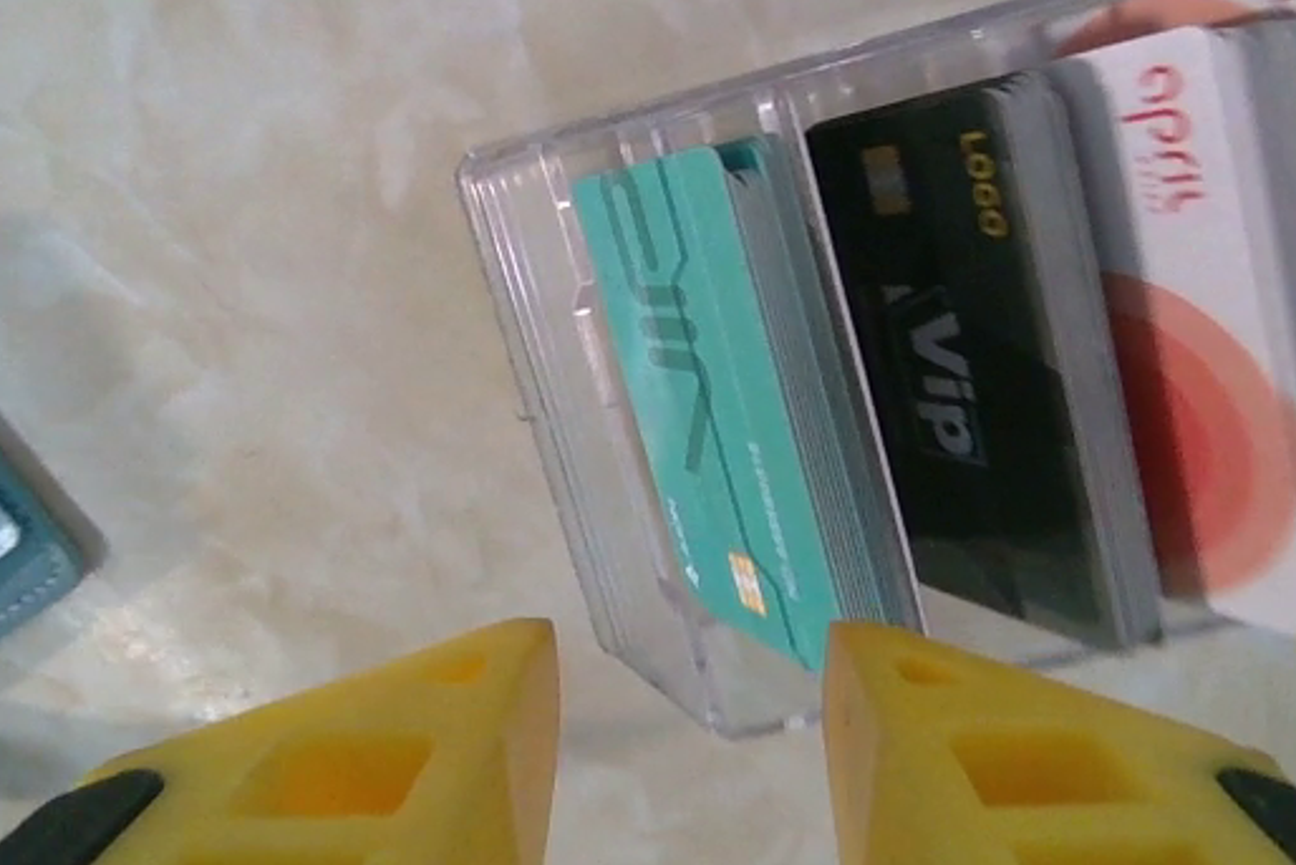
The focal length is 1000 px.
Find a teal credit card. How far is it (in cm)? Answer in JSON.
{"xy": [684, 233], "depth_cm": 15.3}
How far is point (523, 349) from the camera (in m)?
0.19
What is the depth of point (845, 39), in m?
0.20
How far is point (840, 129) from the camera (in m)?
0.16
